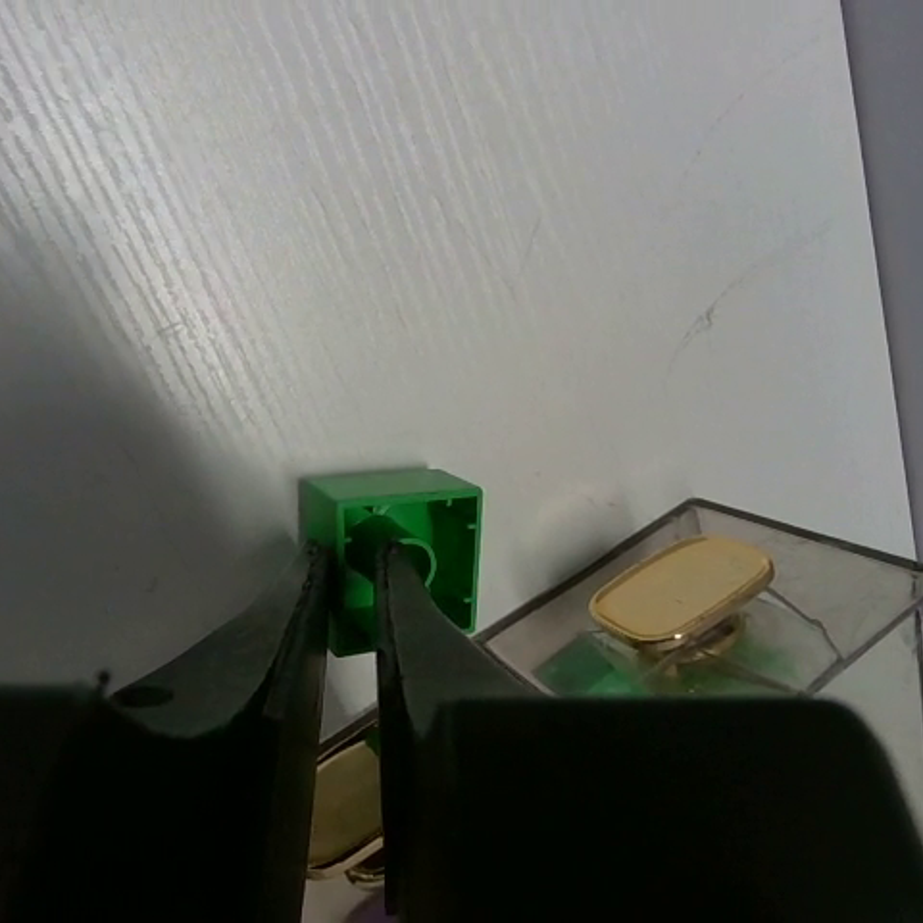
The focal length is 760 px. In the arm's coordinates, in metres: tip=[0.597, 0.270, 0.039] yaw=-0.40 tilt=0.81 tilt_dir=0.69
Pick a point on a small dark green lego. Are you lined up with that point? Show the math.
Small dark green lego: pixel (425, 510)
Spot straight below the gripper: (353, 556)
Gap right in the image ≈ 0.016 m
Gap up in the image ≈ 0.008 m
Image right, in the arm's axes = (cos(yaw), sin(yaw)) = (cos(-0.40), sin(-0.40)) = (0.921, -0.389)
Image up, in the arm's axes = (-sin(yaw), cos(yaw)) = (0.389, 0.921)
Move = gap right × image right + gap up × image up = 0.016 × (0.921, -0.389) + 0.008 × (0.389, 0.921) = (0.018, 0.001) m
Goal = tip + move = (0.597, 0.270) + (0.018, 0.001) = (0.615, 0.271) m
Length of the move = √(0.018² + 0.001²) = 0.018 m
Lined up (within 0.02 m)? 0.018 < 0.02, so yes
